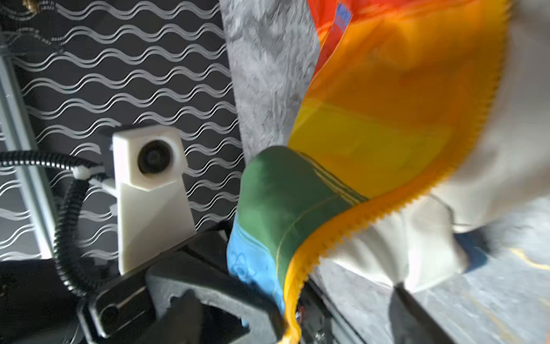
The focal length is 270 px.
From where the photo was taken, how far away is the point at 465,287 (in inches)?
6.03

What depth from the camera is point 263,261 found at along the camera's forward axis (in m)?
0.118

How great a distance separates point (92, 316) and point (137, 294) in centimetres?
2.2

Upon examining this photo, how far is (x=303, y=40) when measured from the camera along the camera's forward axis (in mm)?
261

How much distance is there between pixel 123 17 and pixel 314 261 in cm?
63.6

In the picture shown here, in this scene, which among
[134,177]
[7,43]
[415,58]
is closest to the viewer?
[415,58]

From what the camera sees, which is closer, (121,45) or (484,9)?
(484,9)

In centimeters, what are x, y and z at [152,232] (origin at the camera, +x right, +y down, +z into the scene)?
(-7.6, 3.4, 17.6)

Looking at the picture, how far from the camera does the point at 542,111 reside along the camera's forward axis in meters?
0.083

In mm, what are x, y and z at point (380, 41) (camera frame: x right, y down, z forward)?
(59, -68, 140)

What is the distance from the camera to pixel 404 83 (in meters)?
0.126

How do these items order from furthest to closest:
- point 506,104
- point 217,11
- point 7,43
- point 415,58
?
1. point 217,11
2. point 7,43
3. point 415,58
4. point 506,104

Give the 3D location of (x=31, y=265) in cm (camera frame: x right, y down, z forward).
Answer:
(-16.3, 5.8, 19.8)

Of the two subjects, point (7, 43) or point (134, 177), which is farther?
point (7, 43)

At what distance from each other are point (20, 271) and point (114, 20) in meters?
0.509

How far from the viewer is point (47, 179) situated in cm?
54.3

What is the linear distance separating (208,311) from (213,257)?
0.095ft

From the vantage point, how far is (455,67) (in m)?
0.108

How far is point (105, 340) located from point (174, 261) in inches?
1.83

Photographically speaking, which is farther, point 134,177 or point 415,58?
point 134,177

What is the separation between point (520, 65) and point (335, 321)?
325 millimetres

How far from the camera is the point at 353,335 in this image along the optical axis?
300 mm

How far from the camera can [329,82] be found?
0.545ft
